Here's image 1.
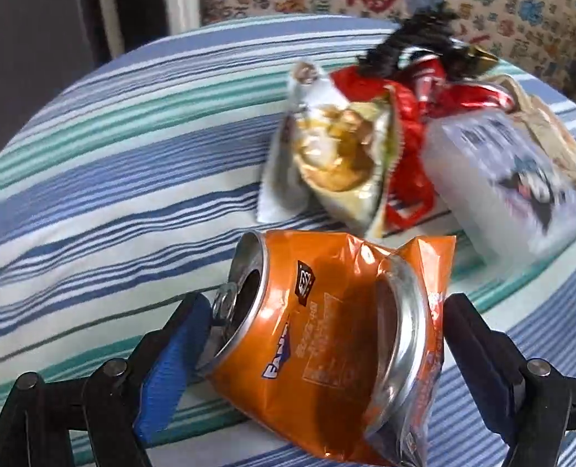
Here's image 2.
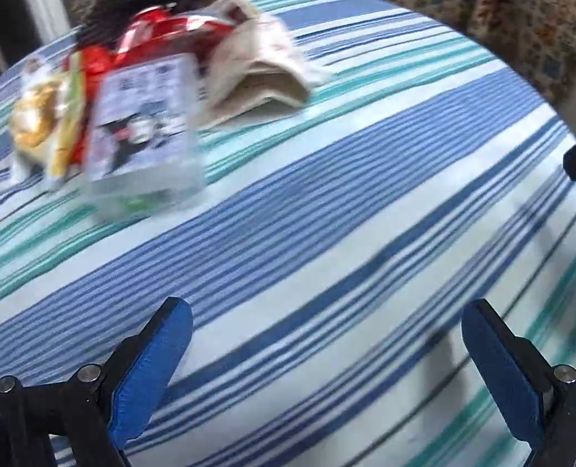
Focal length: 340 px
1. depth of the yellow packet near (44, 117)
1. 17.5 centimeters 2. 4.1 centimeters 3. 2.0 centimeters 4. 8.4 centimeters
1. 17.5 centimeters
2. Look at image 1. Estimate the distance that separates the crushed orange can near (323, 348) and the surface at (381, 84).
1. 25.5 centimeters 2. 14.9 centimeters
2. 14.9 centimeters
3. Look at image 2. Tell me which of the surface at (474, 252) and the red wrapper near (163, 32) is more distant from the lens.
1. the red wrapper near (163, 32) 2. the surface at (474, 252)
1. the red wrapper near (163, 32)
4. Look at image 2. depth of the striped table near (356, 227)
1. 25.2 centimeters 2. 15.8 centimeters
2. 15.8 centimeters
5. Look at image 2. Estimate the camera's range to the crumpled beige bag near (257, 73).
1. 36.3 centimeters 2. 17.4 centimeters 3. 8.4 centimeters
2. 17.4 centimeters
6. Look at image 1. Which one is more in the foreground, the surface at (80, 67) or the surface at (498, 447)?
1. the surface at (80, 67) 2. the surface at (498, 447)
2. the surface at (498, 447)
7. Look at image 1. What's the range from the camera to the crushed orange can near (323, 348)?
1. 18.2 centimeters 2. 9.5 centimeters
2. 9.5 centimeters
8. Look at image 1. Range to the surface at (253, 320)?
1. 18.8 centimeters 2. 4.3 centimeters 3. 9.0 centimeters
3. 9.0 centimeters
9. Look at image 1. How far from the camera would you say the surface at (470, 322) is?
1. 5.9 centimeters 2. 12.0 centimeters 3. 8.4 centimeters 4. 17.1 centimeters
3. 8.4 centimeters
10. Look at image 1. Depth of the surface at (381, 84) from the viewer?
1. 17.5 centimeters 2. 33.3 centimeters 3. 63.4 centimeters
1. 17.5 centimeters
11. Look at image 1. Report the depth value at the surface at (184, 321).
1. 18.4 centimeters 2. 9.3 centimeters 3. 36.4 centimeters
2. 9.3 centimeters
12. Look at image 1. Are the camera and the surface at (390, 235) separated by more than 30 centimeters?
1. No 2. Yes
1. No
